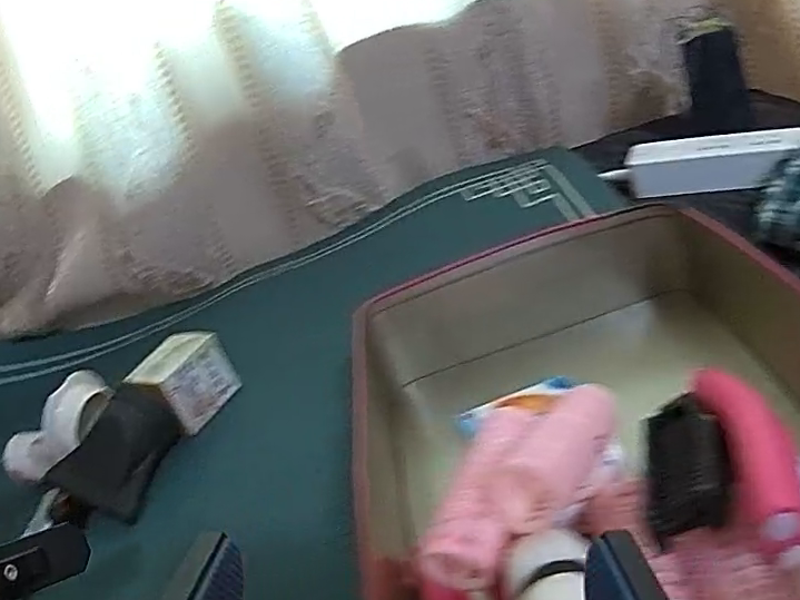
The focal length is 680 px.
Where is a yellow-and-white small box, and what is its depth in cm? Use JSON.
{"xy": [193, 375], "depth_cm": 42.0}
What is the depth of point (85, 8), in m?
0.446
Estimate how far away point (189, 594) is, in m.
0.092
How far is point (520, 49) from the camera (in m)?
0.562
